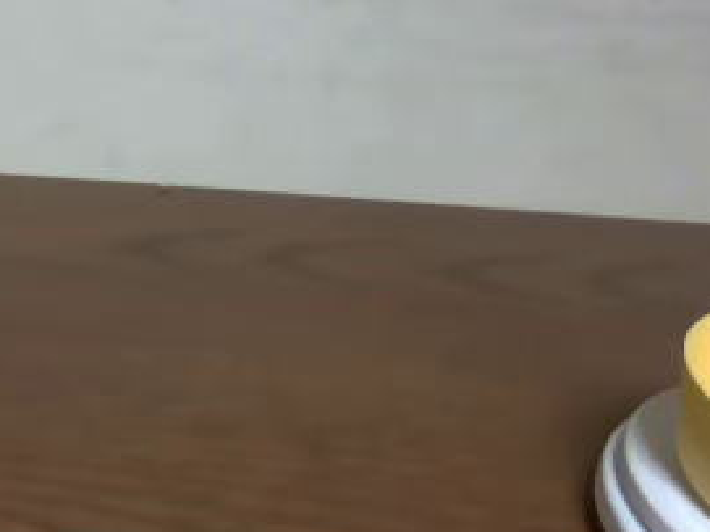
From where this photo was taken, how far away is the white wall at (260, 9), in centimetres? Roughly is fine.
It's 56 cm away.
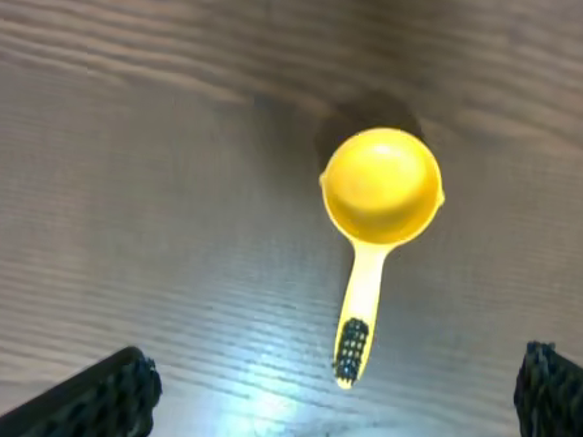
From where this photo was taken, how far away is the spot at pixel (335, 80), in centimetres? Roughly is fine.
It's 26 cm away.
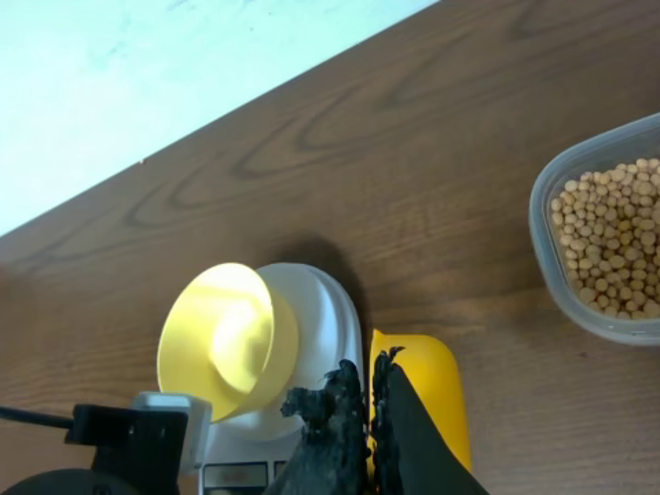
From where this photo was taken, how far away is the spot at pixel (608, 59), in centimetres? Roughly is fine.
It's 34 cm away.
